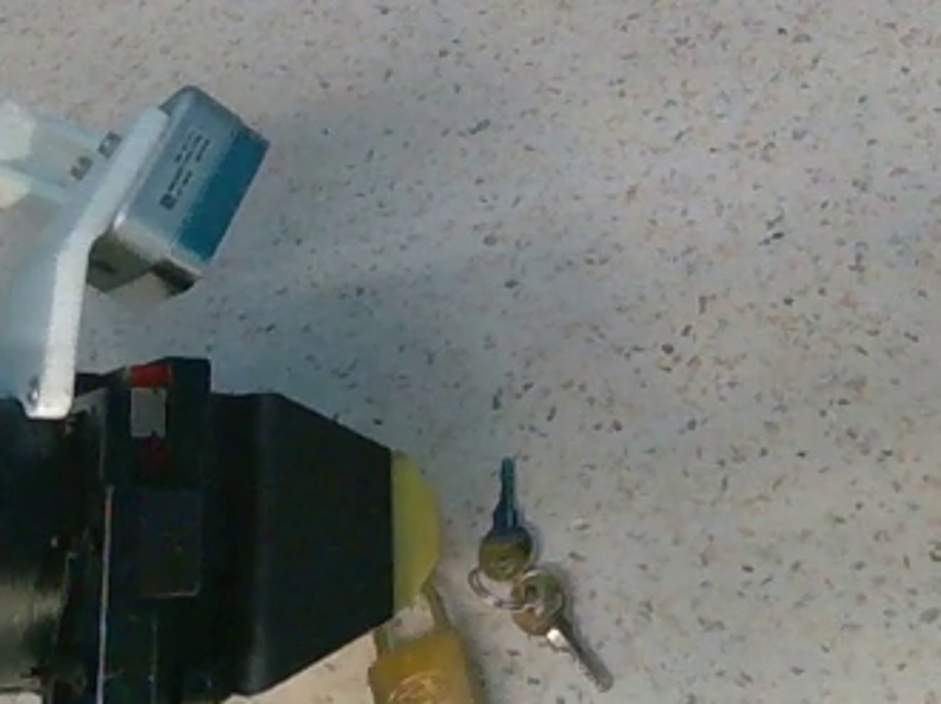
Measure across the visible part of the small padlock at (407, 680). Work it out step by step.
Actual size ≈ 2.4 cm
Endpoints: (375, 693), (468, 658)
Apparent size = √((468 - 375)² + (693 - 658)²) = 99 px
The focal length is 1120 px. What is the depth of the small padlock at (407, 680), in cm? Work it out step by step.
Distance = focal length × actual size / apparent size = 1120 × 2.4 / 99 = 27.2 cm
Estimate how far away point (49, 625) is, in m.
0.203
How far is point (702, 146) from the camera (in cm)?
32.6
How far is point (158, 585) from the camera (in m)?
0.196
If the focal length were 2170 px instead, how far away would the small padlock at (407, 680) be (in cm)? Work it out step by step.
Distance = focal length × actual size / apparent size = 2170 × 2.4 / 99 = 52.6 cm
